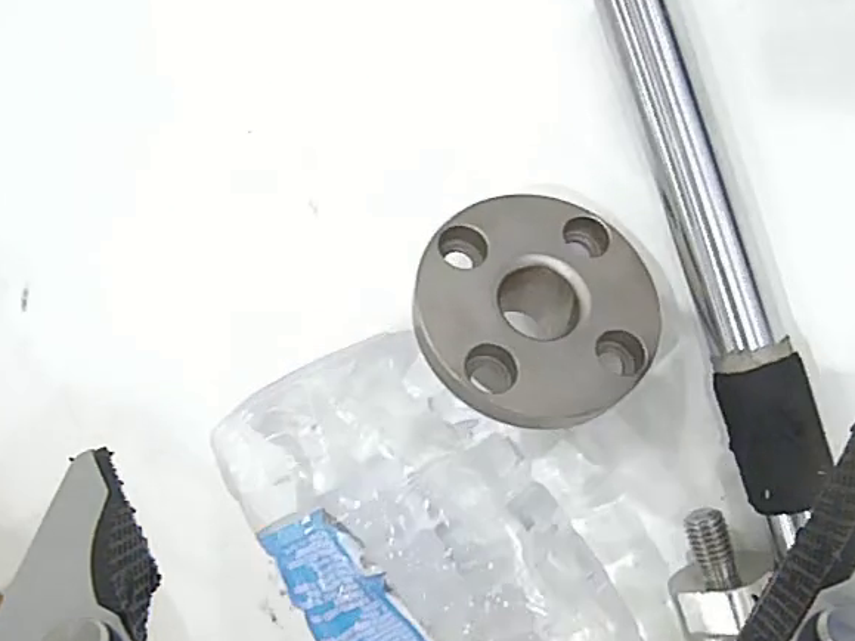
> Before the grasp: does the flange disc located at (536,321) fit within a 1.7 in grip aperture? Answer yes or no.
No
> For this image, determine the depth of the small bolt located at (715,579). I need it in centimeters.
16.0 cm
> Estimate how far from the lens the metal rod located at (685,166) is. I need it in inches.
5.7 in
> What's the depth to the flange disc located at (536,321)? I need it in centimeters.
15.8 cm
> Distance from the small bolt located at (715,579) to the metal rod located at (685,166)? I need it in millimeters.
92 mm
